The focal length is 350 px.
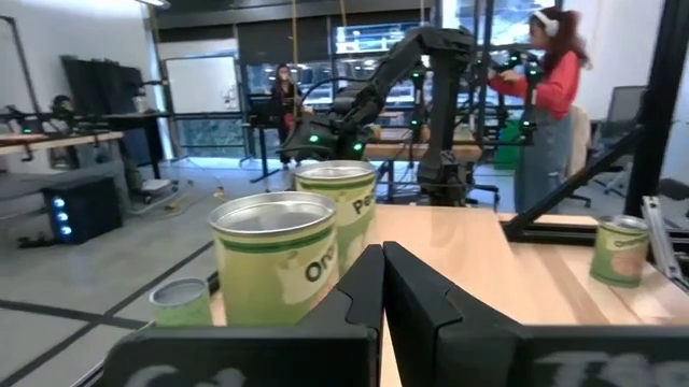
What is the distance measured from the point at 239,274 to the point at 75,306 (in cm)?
245.4

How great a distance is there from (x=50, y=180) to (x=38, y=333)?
65.41 inches

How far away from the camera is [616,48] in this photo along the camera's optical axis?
3733 mm

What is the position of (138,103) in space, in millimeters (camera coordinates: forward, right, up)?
(3767, -2284, 1018)

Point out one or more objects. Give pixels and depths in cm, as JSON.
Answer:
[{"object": "person", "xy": [544, 97], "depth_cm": 189.2}]

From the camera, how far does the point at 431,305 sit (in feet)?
0.216

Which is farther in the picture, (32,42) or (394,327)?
(32,42)

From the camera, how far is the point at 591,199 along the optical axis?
3.637 m

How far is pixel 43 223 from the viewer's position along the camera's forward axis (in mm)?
2928

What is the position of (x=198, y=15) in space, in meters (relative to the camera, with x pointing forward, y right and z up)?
(4.959, -2.143, 2.607)

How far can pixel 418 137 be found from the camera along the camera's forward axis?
2.076 m

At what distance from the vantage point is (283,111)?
4331 mm

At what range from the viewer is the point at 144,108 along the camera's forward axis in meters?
3.827

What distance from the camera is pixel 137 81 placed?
3.936m

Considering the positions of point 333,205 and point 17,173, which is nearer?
point 333,205

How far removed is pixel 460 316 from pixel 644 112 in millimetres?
776

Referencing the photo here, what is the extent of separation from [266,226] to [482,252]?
0.805ft
